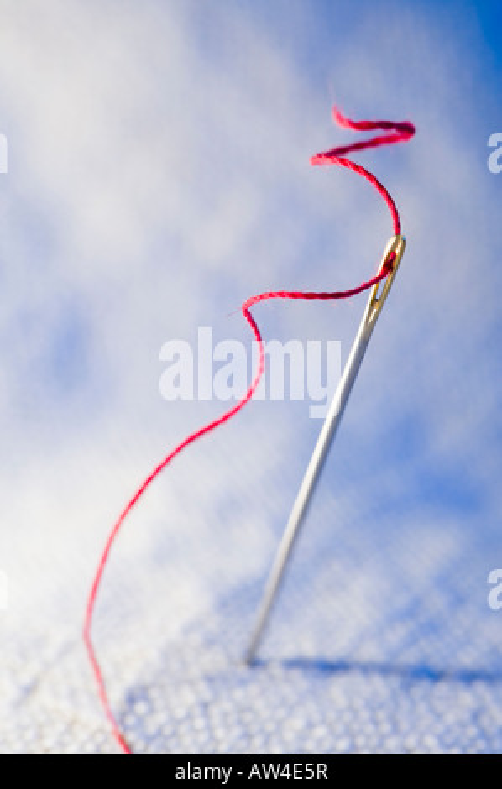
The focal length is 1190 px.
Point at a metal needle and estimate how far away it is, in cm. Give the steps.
Position in the image: (326, 440)
Endpoints: (245, 658), (400, 235)
Size in the image = sqrt((400 - 245)^2 + (658 - 235)^2) = 451 px
True size: about 4.0 cm
Depth = focal length * true size / size in the image = 1190 * 4.0 / 451 = 10.6 cm
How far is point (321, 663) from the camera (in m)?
0.13
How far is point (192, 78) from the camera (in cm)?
15.4
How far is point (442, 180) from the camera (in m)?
0.16
